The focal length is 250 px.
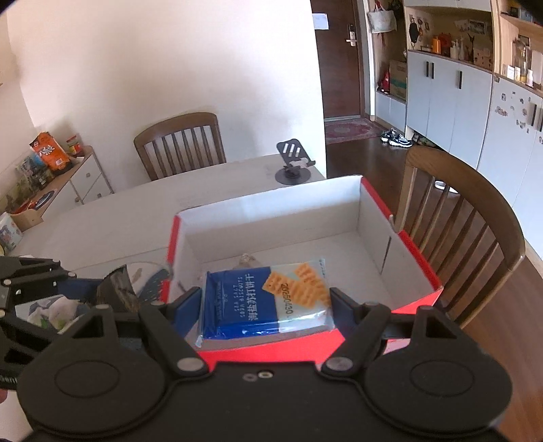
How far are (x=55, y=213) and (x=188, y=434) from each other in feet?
3.689

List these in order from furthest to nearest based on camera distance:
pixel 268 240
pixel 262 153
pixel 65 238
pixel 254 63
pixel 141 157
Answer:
1. pixel 262 153
2. pixel 141 157
3. pixel 254 63
4. pixel 65 238
5. pixel 268 240

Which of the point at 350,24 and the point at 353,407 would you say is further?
the point at 350,24

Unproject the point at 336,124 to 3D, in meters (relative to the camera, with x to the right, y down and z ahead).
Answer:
(0.811, -1.239, 2.664)

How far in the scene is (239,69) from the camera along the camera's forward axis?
1.022m

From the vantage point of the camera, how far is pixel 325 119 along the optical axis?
2.749m

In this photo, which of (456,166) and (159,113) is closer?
(456,166)

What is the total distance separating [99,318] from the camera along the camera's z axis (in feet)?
0.233

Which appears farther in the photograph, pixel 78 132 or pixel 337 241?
pixel 78 132

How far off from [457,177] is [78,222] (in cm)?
103.9

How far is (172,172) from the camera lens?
126.9 cm

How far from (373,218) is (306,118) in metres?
1.090

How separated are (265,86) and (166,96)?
1.622 ft

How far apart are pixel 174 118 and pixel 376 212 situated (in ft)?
3.651

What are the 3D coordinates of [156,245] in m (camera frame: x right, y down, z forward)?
(-0.215, 0.026, 0.464)

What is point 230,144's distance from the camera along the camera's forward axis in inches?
50.19

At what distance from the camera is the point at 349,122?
2666mm

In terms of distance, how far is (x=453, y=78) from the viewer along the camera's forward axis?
1224 mm

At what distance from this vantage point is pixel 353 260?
0.365 meters

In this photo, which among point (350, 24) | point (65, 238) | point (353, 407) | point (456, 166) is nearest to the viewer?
point (353, 407)

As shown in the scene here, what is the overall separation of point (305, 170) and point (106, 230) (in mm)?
511

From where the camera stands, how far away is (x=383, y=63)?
2.129 meters

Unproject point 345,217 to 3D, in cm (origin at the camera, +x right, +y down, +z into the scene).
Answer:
(12.6, -2.3, 38.7)
